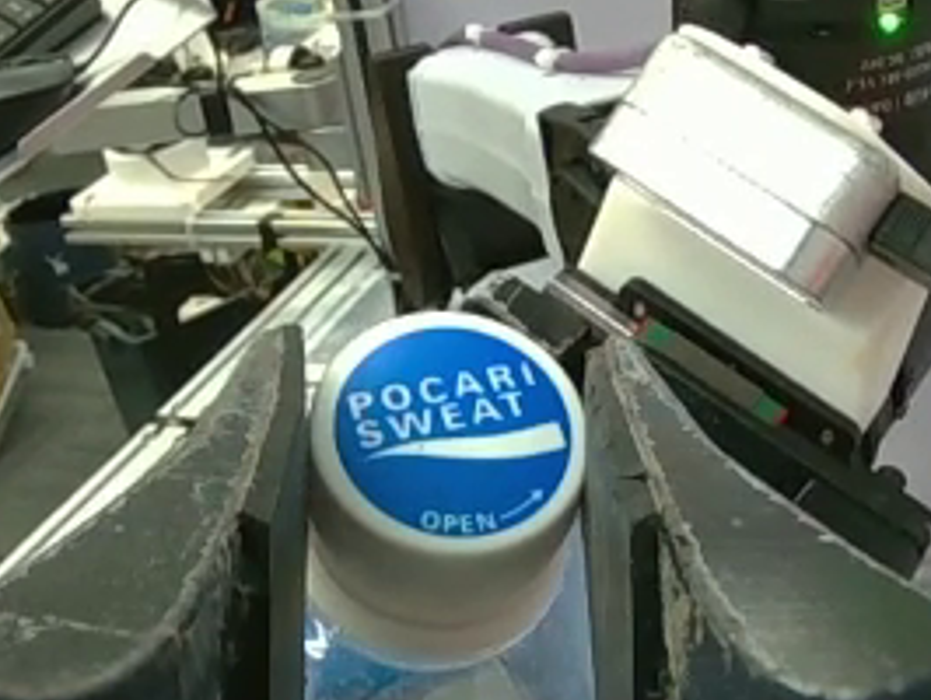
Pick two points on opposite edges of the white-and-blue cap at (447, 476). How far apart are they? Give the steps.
True size ≈ 3.7 cm
Opposite edges: (447, 313), (447, 663)
Apparent size = 663 - 313 = 350 px
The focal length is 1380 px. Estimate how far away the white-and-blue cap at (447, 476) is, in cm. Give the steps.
Distance = focal length * true size / apparent size = 1380 * 3.7 / 350 = 14.6 cm
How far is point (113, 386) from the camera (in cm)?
250.0
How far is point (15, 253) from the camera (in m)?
3.108
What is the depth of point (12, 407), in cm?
280.7
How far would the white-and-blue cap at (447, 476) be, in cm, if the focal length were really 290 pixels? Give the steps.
Distance = focal length * true size / apparent size = 290 * 3.7 / 350 = 3.1 cm
